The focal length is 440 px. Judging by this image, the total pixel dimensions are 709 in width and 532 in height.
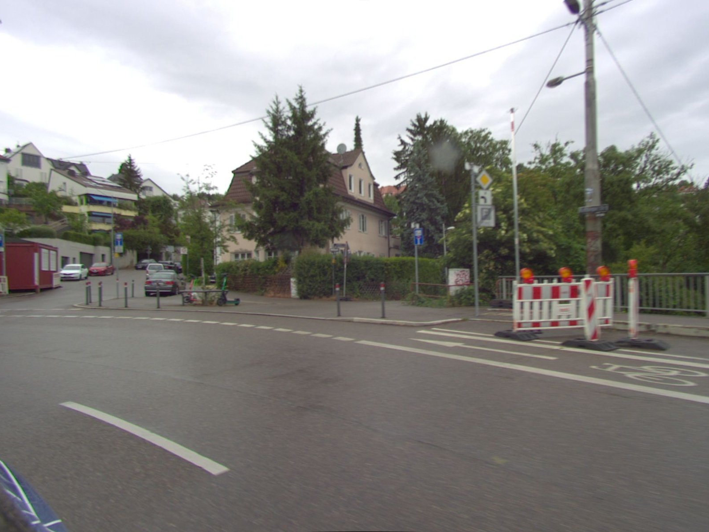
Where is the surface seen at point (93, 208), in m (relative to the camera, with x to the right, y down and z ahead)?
(-41.32, -8.81, 71.13)

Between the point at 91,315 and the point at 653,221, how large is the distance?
96.4 feet

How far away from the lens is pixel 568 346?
8602 mm

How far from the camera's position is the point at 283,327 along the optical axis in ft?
36.0

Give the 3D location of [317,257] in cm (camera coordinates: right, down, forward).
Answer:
(-194, -44, 2362)

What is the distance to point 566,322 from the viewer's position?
8744 millimetres

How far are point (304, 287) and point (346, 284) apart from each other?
7.34 feet

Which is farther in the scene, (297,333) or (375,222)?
(375,222)

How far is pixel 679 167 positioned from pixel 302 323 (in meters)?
29.6

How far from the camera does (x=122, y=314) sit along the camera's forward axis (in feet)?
49.0

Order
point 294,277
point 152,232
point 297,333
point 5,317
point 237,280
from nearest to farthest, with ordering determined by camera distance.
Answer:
point 297,333 → point 5,317 → point 294,277 → point 237,280 → point 152,232

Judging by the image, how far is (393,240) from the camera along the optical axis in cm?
4467

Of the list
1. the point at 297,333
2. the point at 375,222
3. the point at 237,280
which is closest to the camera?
the point at 297,333

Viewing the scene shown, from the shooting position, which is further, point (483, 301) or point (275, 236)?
point (275, 236)

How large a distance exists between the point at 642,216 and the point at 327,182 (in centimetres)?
1888

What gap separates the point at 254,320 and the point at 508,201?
10199 millimetres

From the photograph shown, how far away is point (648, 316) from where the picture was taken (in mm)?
10275

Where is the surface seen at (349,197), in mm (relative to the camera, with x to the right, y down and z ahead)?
(-365, -5347, 35190)

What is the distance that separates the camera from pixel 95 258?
59002 millimetres

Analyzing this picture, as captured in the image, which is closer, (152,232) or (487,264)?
(487,264)

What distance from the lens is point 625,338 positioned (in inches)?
322

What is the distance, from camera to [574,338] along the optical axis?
8.56m

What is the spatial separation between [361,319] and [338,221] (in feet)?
60.1
